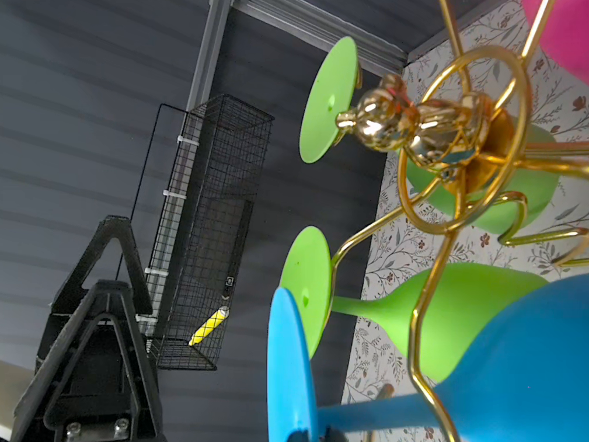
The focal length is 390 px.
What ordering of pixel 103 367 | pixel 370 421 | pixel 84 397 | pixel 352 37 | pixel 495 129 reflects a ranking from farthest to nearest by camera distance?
pixel 352 37, pixel 103 367, pixel 84 397, pixel 495 129, pixel 370 421

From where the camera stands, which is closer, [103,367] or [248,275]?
[103,367]

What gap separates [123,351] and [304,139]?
165mm

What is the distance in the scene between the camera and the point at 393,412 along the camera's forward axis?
0.103 metres

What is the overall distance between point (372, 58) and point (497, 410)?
811 mm

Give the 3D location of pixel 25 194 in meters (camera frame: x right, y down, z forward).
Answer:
(-0.408, -0.037, 0.631)

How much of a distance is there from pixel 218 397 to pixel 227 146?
16.87 inches

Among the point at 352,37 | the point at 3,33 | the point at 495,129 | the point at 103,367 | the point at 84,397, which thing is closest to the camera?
the point at 495,129

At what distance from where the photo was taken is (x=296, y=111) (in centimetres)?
78.2

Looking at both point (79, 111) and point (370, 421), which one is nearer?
point (370, 421)

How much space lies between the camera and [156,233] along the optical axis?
670 mm

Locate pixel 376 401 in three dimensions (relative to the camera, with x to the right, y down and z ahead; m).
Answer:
(0.023, 0.046, 0.105)

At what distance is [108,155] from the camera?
67.0 cm

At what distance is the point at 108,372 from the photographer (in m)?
0.222

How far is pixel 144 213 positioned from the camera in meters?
0.685

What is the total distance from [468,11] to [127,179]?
63.9 centimetres

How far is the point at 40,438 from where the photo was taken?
190mm

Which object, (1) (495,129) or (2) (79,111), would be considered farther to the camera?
(2) (79,111)

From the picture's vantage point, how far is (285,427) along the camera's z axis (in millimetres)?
112

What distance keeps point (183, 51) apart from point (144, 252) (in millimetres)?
337

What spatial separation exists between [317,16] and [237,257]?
476 millimetres

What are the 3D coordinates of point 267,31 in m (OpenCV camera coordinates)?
(-0.048, -0.339, 0.765)

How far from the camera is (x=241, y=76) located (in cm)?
74.7
